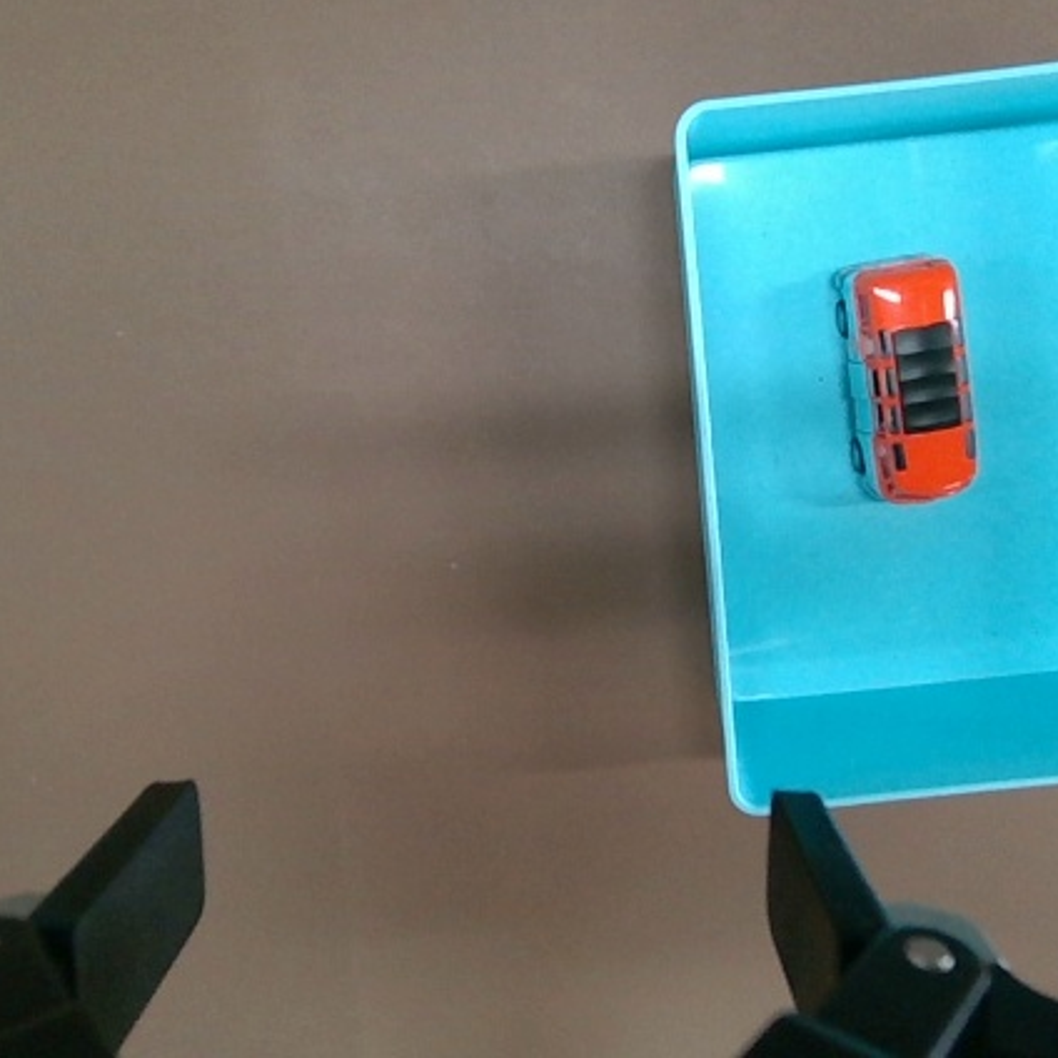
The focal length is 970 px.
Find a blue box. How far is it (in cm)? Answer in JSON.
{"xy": [1036, 627], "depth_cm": 53.0}
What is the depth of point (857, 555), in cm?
52.5
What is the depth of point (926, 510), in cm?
52.1
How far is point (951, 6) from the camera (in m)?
0.48
